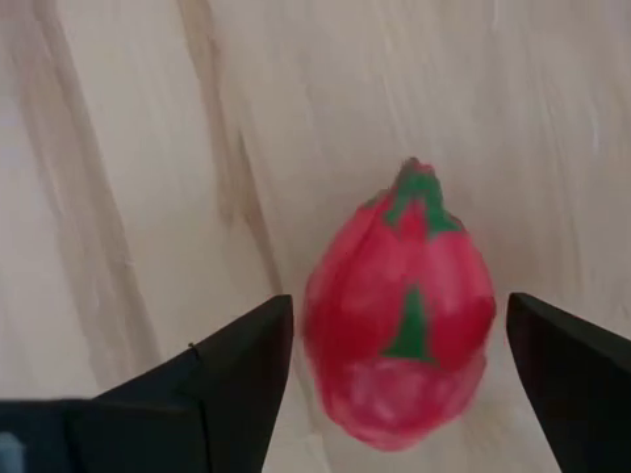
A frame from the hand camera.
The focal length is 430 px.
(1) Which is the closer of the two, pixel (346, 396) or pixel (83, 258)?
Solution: Pixel (346, 396)
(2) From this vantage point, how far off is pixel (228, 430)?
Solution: 68 millimeters
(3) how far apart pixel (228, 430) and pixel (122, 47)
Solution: 123 millimeters
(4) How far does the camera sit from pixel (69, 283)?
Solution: 151 millimeters
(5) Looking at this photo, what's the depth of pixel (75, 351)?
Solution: 153 millimeters
